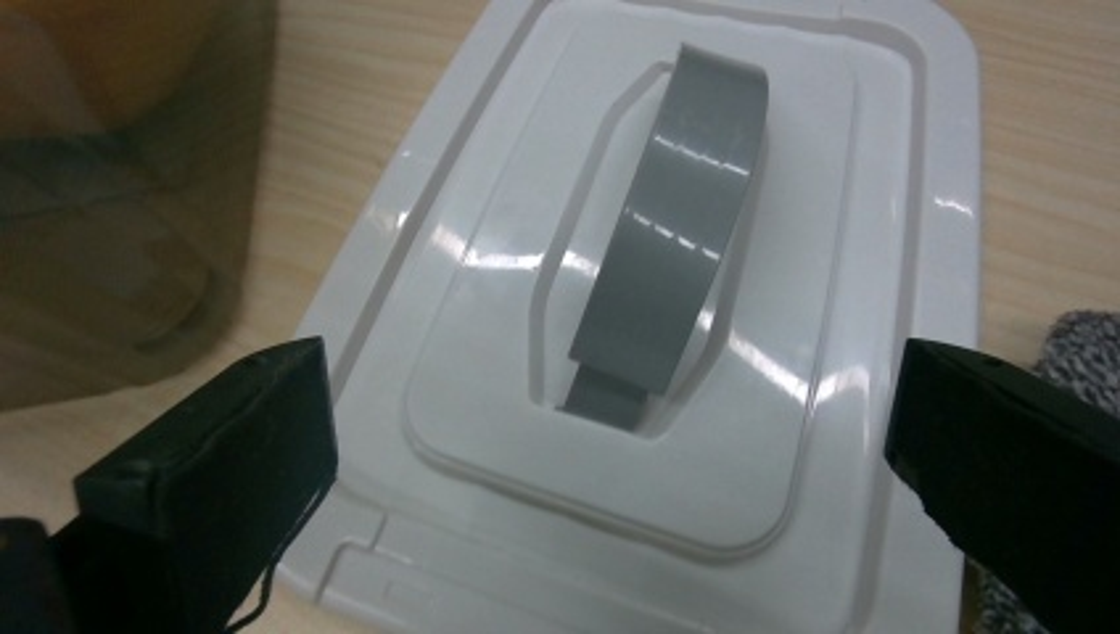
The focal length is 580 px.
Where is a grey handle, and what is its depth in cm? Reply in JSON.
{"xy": [674, 210], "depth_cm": 12.8}
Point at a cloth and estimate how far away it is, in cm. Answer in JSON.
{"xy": [1076, 344], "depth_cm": 12.9}
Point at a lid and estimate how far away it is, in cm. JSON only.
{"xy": [846, 305], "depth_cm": 16.2}
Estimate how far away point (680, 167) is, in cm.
13.1
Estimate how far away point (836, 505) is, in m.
0.132
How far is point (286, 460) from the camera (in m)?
0.071
